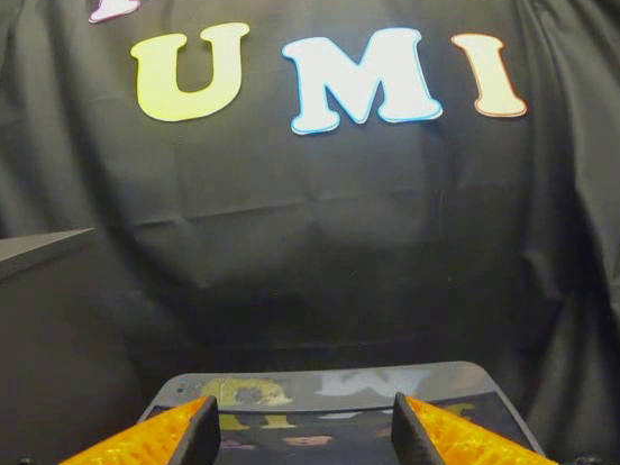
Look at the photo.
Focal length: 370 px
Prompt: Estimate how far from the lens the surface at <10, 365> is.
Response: 185 mm or so.

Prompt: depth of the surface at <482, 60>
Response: Its depth is about 809 mm.

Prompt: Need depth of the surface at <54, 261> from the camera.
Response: Around 259 mm.

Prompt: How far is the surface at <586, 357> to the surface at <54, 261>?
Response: ~1069 mm

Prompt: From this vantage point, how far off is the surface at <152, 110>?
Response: Maybe 840 mm.

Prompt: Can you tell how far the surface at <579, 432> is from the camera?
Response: The depth is 648 mm.

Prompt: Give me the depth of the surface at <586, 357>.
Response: I'd estimate 686 mm.

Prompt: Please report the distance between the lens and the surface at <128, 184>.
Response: The camera is 843 mm from the surface at <128, 184>.

